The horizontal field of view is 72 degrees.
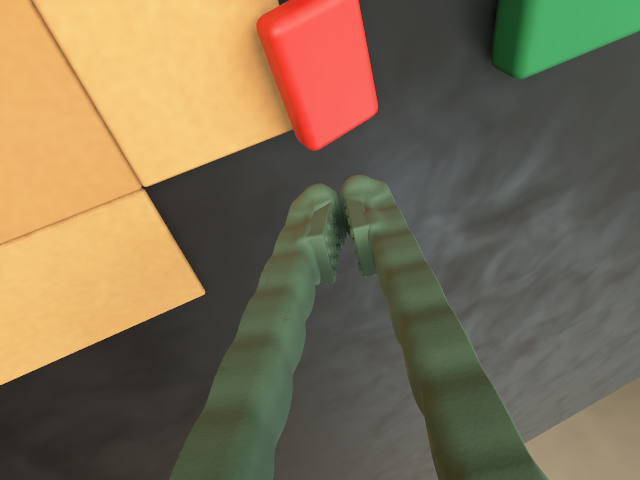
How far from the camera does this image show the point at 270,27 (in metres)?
0.160

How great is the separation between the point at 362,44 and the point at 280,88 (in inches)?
1.48

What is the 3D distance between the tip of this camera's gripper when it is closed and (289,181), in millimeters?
67

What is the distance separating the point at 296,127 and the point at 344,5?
5.2cm

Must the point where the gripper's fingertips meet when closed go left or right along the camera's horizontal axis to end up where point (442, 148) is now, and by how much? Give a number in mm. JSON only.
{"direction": "right", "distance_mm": 64}

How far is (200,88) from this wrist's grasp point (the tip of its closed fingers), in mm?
77

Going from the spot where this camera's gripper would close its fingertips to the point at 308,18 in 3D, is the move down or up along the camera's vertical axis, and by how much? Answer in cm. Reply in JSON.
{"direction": "up", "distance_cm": 7.0}

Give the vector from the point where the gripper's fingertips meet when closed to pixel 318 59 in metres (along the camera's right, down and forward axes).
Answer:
(-0.010, -0.060, 0.000)

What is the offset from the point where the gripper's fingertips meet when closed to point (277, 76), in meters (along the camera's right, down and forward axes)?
(-0.026, -0.055, 0.004)

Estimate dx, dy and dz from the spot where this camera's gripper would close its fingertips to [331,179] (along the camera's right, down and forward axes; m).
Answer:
(-0.003, -0.022, 0.070)

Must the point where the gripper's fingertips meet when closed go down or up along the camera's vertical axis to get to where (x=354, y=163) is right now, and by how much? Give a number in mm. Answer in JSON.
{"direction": "up", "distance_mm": 31}

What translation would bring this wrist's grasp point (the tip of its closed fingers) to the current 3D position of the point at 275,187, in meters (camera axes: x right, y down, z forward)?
(-0.032, -0.016, 0.058)

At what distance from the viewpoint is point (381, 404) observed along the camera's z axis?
0.469 metres

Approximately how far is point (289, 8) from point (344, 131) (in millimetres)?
57

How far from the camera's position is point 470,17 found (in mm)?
214

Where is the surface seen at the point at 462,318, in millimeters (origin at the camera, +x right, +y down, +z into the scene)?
(135, 74, 418)

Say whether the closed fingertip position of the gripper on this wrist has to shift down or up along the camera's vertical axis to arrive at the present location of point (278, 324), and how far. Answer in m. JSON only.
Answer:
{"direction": "down", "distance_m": 0.031}

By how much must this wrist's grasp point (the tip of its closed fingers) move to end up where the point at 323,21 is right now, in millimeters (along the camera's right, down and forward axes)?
(-8, -70, -8)

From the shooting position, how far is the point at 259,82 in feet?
0.615

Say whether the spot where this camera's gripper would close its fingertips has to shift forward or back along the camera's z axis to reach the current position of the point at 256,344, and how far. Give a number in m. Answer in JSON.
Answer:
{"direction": "back", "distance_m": 0.075}
